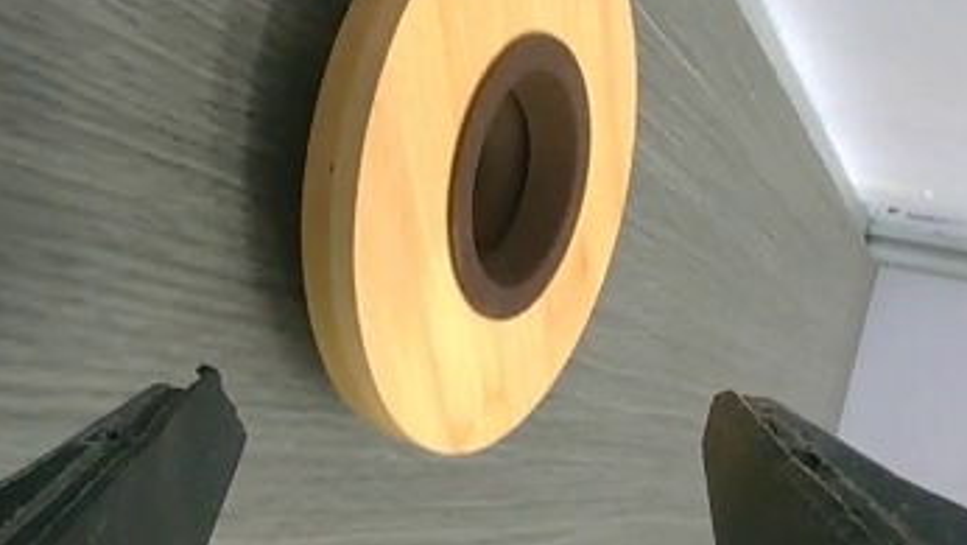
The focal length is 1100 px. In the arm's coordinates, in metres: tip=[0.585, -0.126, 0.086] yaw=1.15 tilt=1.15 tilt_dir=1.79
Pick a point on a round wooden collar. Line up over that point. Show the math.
Round wooden collar: pixel (470, 155)
Going straight down, the gripper lands at: (122, 339)
Error right in the picture ≈ 0.063 m
Error up in the picture ≈ 0.023 m
Picture right, in the arm's axes = (cos(yaw), sin(yaw)) = (cos(1.15), sin(1.15)) = (0.408, 0.913)
Picture up, in the arm's axes = (-sin(yaw), cos(yaw)) = (-0.913, 0.408)
Move = error right · picture right + error up · picture up = 0.063 · (0.408, 0.913) + 0.023 · (-0.913, 0.408) = (0.005, 0.067) m
Goal = tip + move = (0.585, -0.126) + (0.005, 0.067) = (0.590, -0.059) m
Distance to move = √(0.005² + 0.067²) = 0.067 m
Lined up to begin with (within 0.02 m)? 0.067 ≥ 0.02, so no
